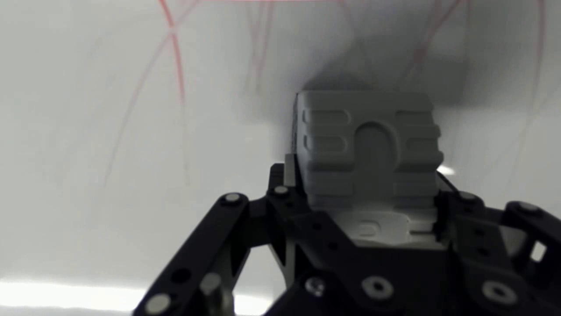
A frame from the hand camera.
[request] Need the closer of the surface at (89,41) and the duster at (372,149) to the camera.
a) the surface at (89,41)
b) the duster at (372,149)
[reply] b
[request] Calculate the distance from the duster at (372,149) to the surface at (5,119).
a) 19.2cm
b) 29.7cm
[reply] a
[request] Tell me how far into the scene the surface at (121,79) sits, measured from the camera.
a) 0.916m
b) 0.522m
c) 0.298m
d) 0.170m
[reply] d
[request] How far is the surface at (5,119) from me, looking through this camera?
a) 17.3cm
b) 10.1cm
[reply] a
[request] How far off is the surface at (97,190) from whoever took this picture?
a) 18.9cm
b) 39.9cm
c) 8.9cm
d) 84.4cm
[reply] a
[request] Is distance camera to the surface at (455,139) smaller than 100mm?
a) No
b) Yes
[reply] a
